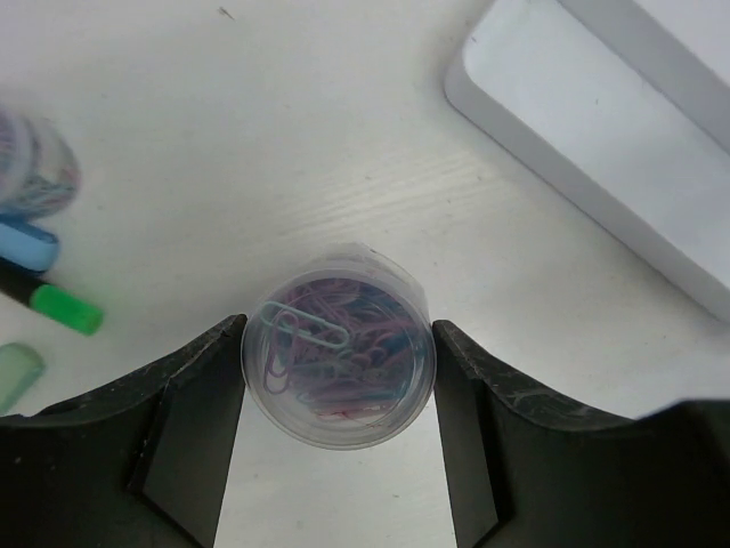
Q: Estimate how far from the lens the spot at (366,53) is.
A: Approximately 27.8 cm.
Q: Taking depth into account, what's the distance between the spot at (422,438) and the spot at (614,163)?
A: Approximately 22.2 cm.
Q: Quick one: depth of the spot at (422,438)?
A: Approximately 29.8 cm.
